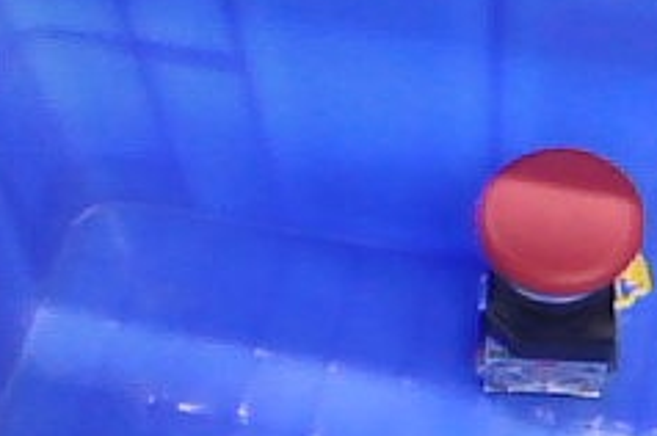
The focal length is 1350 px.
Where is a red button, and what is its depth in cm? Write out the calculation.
Position in the image: (561, 216)
Opposite edges: (478, 223), (641, 223)
Apparent size = 641 - 478 = 163 px
True size ≈ 3.6 cm
Distance from the camera = focal length * true size / apparent size = 1350 * 3.6 / 163 = 29.8 cm
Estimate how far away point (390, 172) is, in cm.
35.6
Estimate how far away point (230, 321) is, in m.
0.39
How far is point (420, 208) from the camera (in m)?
0.37
